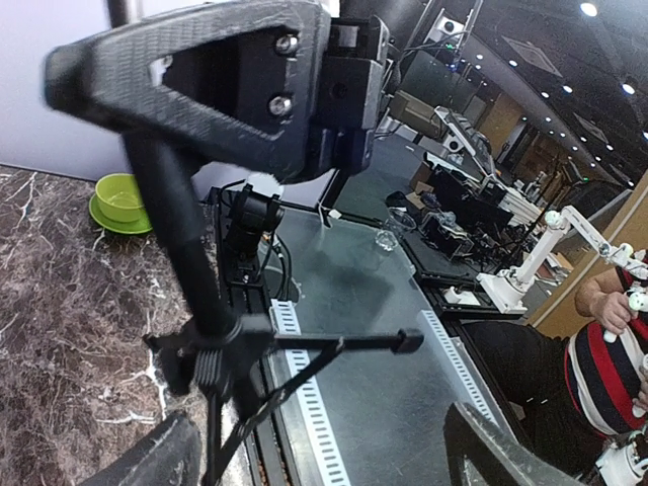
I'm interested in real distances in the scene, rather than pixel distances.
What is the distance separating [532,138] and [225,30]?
6.187 meters

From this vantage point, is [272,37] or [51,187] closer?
[272,37]

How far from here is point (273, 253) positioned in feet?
2.273

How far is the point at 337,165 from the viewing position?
0.427 ft

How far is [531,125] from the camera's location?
15.586 ft

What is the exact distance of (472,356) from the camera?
0.713 metres

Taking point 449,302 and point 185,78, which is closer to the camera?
point 185,78

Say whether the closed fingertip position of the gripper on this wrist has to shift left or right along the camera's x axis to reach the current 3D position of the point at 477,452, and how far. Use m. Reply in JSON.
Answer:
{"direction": "right", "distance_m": 0.038}

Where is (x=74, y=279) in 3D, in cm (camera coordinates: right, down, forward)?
(-35.9, 5.2, 43.1)

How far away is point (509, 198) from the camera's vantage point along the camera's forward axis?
13.060 feet

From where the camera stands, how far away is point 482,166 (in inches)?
23.98

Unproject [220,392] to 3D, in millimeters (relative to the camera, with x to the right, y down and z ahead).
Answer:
(-35, 54, 117)

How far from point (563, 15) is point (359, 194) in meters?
3.494

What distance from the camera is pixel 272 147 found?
0.105 m

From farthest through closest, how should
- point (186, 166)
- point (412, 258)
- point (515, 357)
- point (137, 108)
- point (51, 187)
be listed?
1. point (412, 258)
2. point (515, 357)
3. point (51, 187)
4. point (186, 166)
5. point (137, 108)

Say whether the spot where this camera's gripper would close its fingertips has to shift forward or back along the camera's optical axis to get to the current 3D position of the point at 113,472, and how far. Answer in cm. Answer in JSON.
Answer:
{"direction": "back", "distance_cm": 3.7}

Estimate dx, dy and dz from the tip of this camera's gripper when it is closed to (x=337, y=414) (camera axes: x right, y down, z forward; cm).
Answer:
(3.0, 19.2, 37.0)

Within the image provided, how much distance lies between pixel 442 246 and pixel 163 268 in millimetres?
2996

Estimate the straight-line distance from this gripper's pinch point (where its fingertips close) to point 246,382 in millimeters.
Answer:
56

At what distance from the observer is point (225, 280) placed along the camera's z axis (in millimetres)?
577

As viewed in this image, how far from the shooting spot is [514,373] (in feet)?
2.445

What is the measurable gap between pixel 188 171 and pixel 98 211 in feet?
1.826

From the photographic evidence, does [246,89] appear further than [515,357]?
No

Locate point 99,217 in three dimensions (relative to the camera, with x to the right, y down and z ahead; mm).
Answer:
(-375, -48, 524)

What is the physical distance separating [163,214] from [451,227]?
3382mm

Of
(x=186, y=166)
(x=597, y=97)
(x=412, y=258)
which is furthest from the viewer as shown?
(x=597, y=97)

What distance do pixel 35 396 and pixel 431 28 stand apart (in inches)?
37.02
